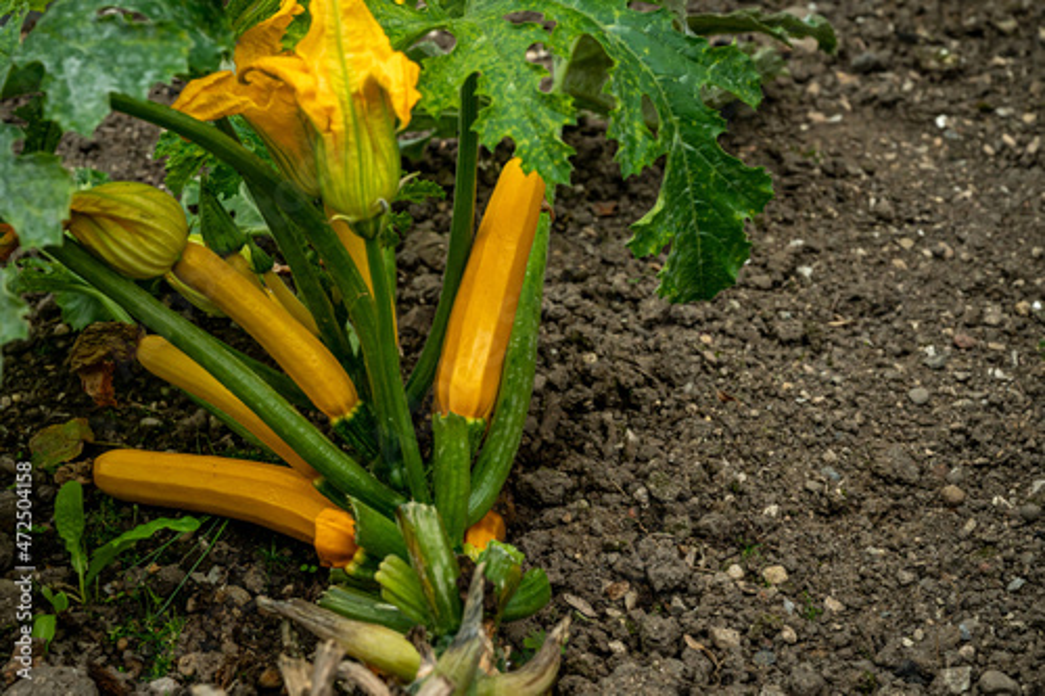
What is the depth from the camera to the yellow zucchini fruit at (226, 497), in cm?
141.2
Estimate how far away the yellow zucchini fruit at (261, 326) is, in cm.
138.5
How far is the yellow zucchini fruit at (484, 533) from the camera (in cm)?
140.2
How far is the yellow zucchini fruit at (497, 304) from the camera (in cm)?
141.2
